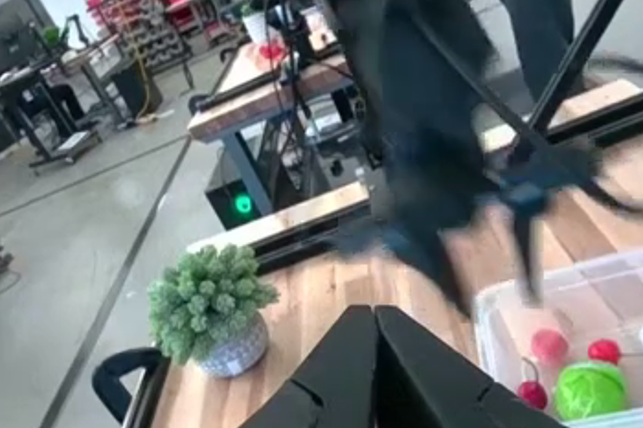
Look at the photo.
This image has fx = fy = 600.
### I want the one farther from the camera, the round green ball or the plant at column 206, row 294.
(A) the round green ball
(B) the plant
(B)

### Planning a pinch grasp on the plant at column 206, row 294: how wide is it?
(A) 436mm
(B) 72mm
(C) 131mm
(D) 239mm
(C)

